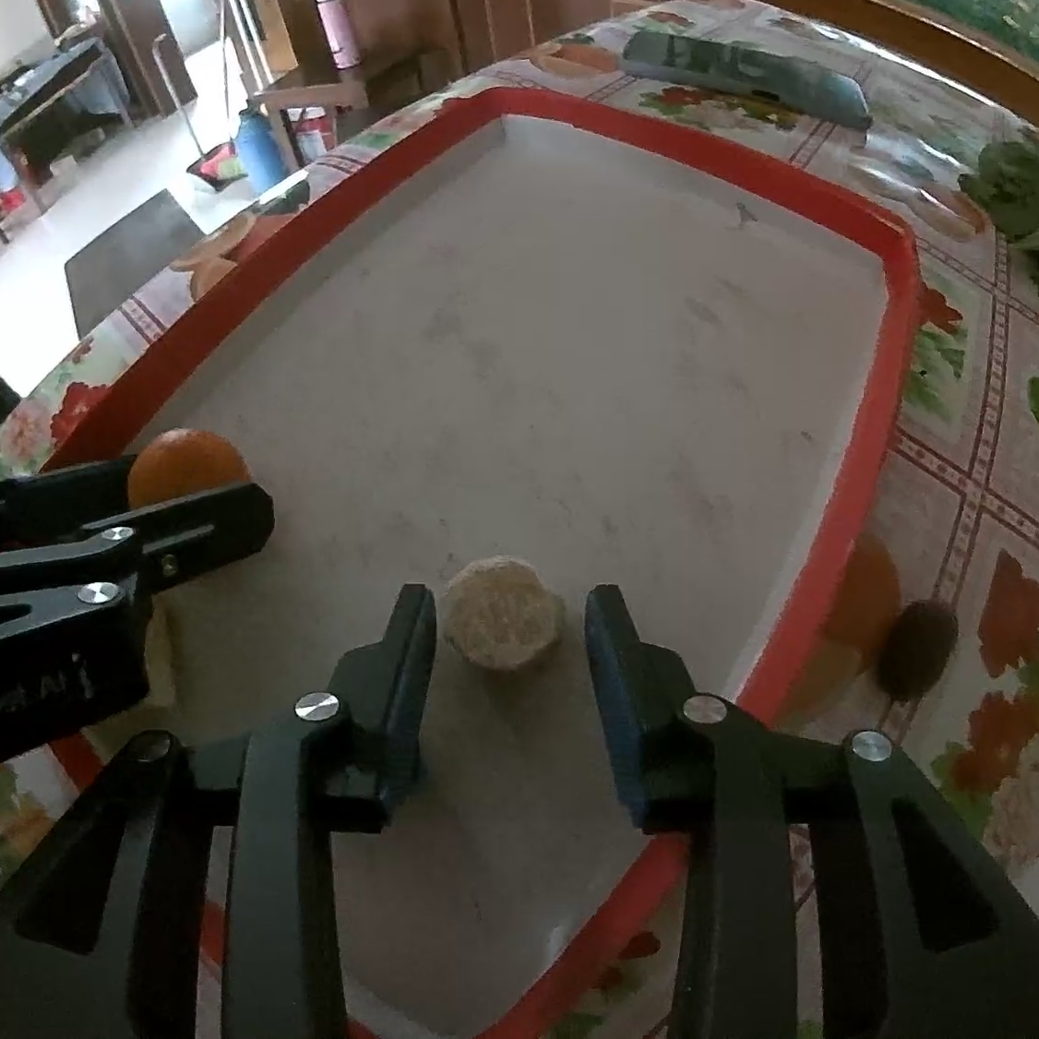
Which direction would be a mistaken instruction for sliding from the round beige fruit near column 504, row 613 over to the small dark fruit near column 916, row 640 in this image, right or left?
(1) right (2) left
(2) left

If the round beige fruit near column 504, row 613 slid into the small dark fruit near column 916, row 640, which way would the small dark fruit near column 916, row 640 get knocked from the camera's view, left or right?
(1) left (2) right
(2) right

